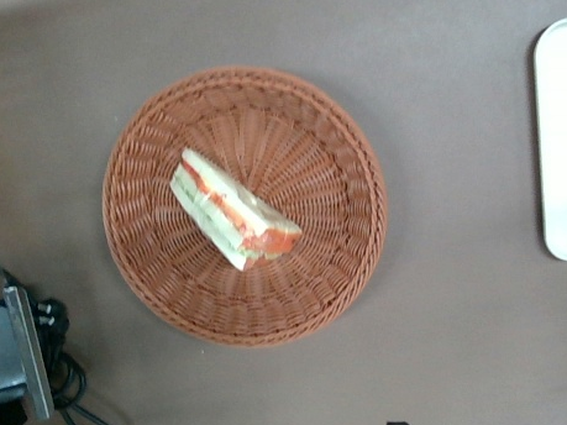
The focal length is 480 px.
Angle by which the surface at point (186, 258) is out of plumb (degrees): 88
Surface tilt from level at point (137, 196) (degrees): 60
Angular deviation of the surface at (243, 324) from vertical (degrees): 36
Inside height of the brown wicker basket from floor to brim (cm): 4.3
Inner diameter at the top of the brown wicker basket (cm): 27.6
